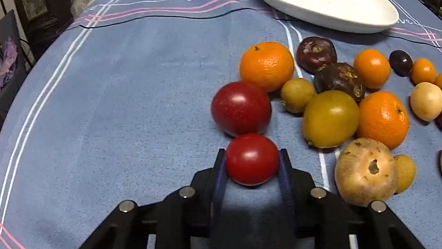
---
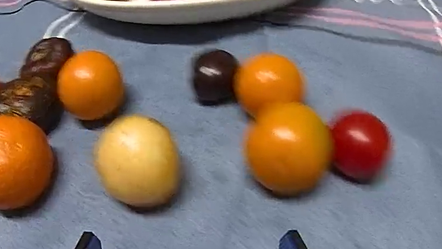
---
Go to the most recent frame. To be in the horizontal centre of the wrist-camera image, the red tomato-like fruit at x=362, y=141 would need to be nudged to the left.
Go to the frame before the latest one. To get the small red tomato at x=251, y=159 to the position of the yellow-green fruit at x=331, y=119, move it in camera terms 5 cm to the right, 2 cm up and 2 cm forward.
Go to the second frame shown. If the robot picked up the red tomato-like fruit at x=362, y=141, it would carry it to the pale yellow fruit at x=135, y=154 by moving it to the left in the frame.
